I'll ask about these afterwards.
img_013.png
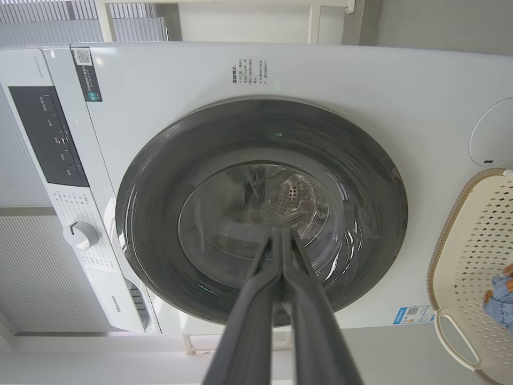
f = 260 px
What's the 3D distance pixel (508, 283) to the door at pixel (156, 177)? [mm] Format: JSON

{"value_mm": 525}

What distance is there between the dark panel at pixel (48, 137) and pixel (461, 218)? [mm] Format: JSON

{"value_mm": 654}

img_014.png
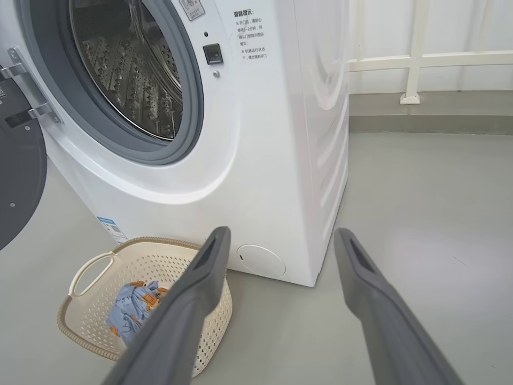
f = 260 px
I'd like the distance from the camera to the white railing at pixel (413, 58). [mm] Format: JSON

{"value_mm": 904}

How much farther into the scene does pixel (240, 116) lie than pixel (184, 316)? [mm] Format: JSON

{"value_mm": 271}

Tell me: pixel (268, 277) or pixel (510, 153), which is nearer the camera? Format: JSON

{"value": "pixel (268, 277)"}

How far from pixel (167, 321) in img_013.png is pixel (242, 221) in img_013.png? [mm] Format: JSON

{"value_mm": 307}

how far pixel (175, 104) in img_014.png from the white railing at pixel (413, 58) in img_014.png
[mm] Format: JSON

{"value_mm": 865}

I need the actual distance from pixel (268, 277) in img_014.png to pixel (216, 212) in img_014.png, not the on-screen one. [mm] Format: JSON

{"value_mm": 212}

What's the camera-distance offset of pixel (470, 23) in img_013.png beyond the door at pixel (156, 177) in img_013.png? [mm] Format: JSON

{"value_mm": 141}

